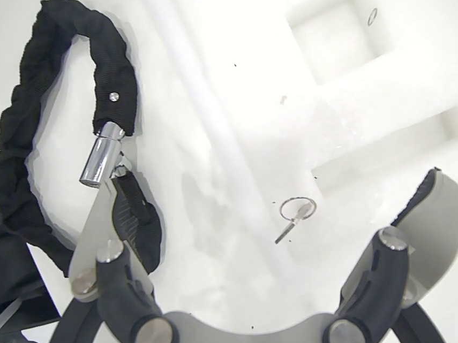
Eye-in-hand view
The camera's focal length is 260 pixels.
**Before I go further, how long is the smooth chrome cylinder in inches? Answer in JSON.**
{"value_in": 1.9}

